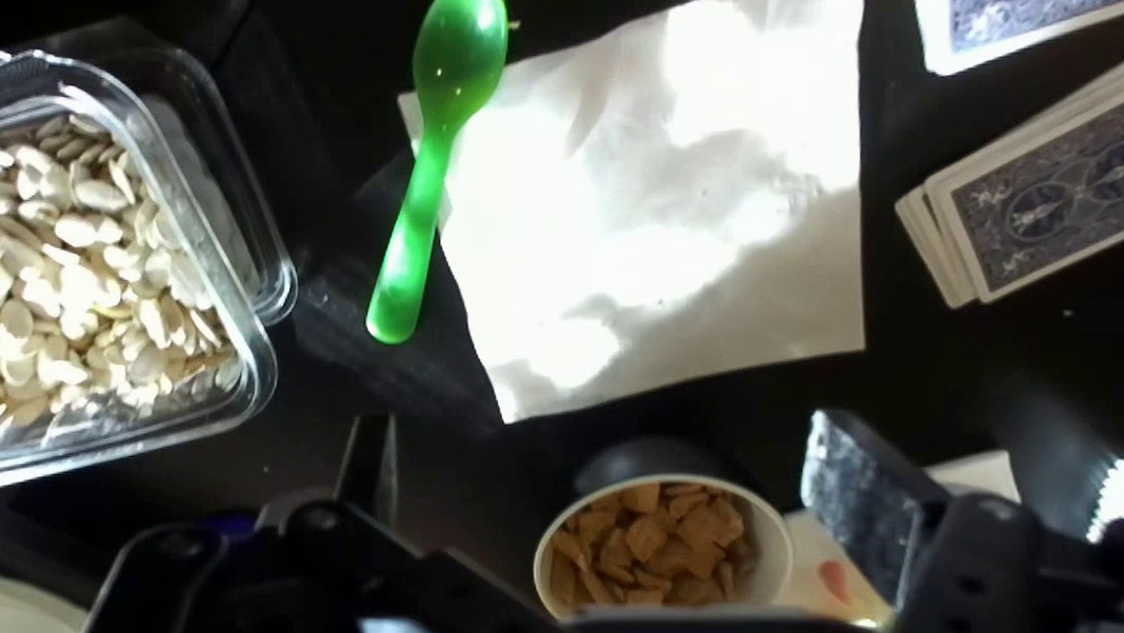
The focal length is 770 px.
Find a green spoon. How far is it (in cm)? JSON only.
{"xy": [433, 146], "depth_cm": 30.0}
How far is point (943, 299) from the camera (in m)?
0.330
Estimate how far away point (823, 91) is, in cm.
28.6
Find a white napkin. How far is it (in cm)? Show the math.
Position in the image: (677, 205)
Edge pixels: (441, 242), (858, 152)
Size in pixels = sqrt((858 - 441)^2 + (242 - 152)^2) = 427 px
True size: about 16.8 cm
Distance = focal length * true size / size in pixels = 770 * 16.8 / 427 = 30.3 cm
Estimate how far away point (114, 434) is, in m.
0.315
